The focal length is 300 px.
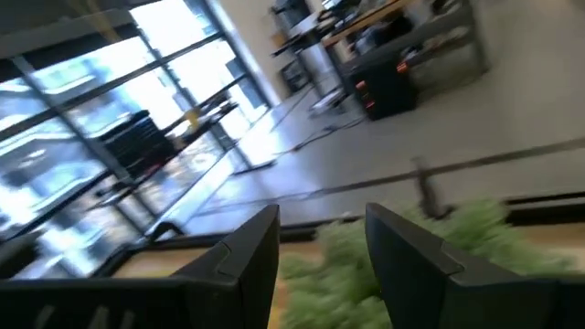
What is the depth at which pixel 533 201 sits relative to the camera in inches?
9.94

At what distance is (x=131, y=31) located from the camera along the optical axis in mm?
3341

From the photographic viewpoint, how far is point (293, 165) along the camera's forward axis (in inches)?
110.95

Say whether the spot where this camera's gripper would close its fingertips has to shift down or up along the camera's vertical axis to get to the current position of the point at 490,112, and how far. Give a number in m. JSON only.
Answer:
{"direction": "up", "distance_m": 0.358}

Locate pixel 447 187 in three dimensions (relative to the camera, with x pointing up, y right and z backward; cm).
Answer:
(-11.6, 80.7, -156.9)

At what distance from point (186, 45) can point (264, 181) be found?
2.267m

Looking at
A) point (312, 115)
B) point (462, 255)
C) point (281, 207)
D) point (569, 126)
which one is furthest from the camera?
point (312, 115)

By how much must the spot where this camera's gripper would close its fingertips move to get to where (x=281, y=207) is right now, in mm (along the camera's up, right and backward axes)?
(-306, -119, -2188)

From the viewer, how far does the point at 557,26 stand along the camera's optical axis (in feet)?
7.582

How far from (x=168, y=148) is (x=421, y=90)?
89.27 inches

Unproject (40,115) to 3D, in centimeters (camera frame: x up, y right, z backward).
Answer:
(46.5, -235.2, -269.4)

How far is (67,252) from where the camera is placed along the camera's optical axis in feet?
8.718

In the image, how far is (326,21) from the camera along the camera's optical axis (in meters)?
2.806

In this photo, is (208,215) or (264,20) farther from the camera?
(264,20)

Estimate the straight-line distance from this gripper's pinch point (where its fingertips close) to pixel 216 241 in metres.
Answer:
0.441

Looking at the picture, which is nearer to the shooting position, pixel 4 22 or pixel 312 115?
pixel 4 22

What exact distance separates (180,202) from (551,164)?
128.61 inches

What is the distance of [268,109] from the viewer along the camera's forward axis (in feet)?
15.352

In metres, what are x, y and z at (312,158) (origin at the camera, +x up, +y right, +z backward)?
(0.069, 0.150, -2.742)

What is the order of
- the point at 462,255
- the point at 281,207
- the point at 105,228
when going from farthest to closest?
1. the point at 105,228
2. the point at 281,207
3. the point at 462,255

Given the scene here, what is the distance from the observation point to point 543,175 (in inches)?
51.67

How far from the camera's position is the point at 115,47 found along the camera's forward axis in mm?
3219

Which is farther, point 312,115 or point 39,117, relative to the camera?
point 312,115

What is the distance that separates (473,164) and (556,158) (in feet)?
1.135

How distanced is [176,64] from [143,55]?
398 millimetres

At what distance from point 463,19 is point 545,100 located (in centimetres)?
100.2

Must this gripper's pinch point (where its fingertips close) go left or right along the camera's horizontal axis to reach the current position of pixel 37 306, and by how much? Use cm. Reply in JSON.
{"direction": "left", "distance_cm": 4.2}
